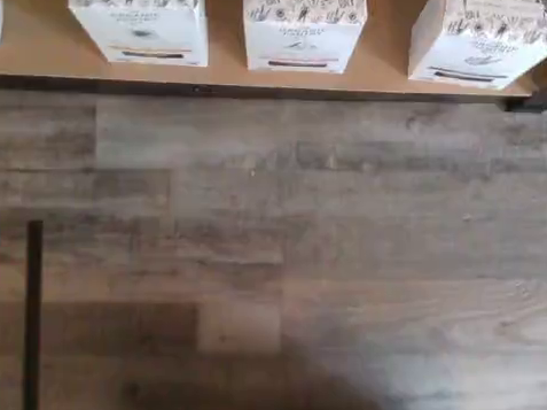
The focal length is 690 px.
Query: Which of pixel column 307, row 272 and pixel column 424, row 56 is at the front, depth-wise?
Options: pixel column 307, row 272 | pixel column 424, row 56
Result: pixel column 424, row 56
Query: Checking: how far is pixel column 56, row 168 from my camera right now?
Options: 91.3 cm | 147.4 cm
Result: 91.3 cm
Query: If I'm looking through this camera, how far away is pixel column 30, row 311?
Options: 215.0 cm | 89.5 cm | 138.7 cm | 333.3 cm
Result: 89.5 cm
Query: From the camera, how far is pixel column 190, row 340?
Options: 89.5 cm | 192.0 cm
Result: 89.5 cm
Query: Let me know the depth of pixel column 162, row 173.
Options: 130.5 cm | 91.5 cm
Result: 91.5 cm
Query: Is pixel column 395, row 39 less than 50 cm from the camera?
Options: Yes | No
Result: No
